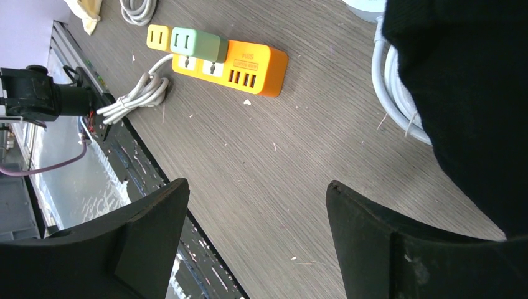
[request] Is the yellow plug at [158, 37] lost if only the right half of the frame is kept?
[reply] yes
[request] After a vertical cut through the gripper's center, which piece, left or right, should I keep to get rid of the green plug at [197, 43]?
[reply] right
